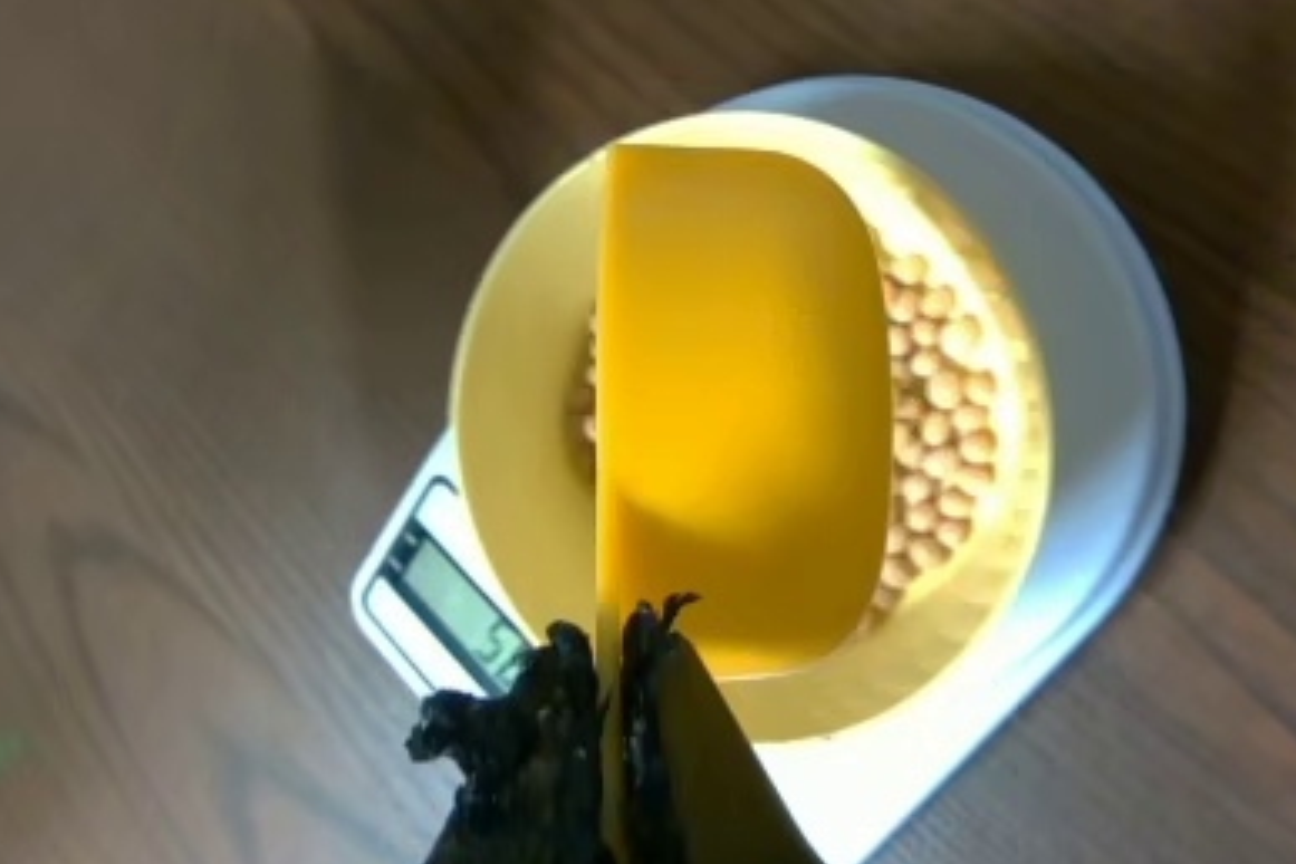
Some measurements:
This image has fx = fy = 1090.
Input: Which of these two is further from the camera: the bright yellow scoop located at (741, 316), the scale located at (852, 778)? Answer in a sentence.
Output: Seen from the camera, of the bright yellow scoop located at (741, 316) and the scale located at (852, 778) the further one is the scale.
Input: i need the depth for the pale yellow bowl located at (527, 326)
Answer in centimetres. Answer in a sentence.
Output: Along the camera's viewing axis, the pale yellow bowl located at (527, 326) is 24.2 centimetres out.
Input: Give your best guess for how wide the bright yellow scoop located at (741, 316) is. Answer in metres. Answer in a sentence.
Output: The real width of the bright yellow scoop located at (741, 316) is roughly 0.032 metres.
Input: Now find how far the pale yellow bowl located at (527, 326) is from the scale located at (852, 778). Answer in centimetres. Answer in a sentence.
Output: Measured point to point, the scale located at (852, 778) and the pale yellow bowl located at (527, 326) are 13.0 centimetres apart.
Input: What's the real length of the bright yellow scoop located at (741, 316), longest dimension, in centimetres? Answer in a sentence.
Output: Physically, the bright yellow scoop located at (741, 316) is about 5.8 centimetres in length.
